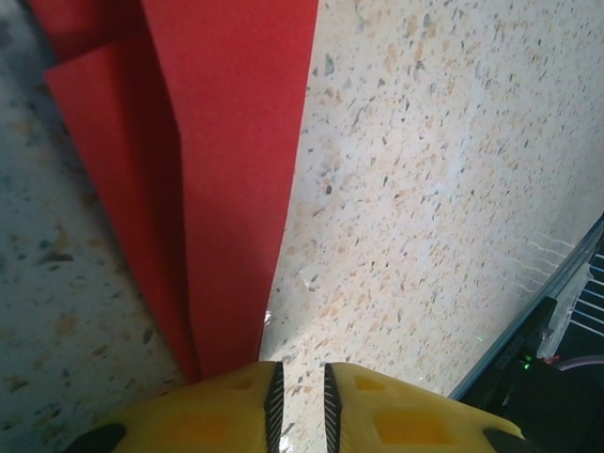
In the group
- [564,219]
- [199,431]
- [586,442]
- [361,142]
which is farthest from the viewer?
[564,219]

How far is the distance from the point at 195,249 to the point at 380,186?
55 millimetres

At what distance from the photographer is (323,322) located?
110 millimetres

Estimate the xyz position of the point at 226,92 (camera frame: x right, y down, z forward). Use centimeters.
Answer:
(-1.1, -2.0, 6.1)

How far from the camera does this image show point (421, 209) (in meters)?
0.128

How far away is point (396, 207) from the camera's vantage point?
0.116m

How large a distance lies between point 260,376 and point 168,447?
25 millimetres

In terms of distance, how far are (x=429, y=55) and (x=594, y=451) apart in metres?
0.302

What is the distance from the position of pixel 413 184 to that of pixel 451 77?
3.0 centimetres

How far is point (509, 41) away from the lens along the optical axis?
0.129 metres

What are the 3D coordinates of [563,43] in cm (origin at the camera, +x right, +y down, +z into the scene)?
(10.4, -7.3, 16.5)

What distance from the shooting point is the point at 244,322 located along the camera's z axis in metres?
0.083

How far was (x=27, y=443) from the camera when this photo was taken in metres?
0.061

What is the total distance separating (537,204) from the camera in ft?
0.751

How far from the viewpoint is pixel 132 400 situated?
0.073 meters

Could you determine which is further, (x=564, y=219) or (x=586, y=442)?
(x=564, y=219)

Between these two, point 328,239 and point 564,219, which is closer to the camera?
point 328,239

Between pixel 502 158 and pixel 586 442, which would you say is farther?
pixel 586 442

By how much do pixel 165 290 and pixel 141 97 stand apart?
0.099 ft

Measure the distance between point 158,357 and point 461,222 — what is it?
0.398ft

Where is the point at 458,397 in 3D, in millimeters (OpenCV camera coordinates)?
(102, 112, 269)

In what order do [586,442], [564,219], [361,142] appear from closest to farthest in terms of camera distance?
[361,142] → [586,442] → [564,219]

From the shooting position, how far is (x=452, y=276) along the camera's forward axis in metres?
0.173
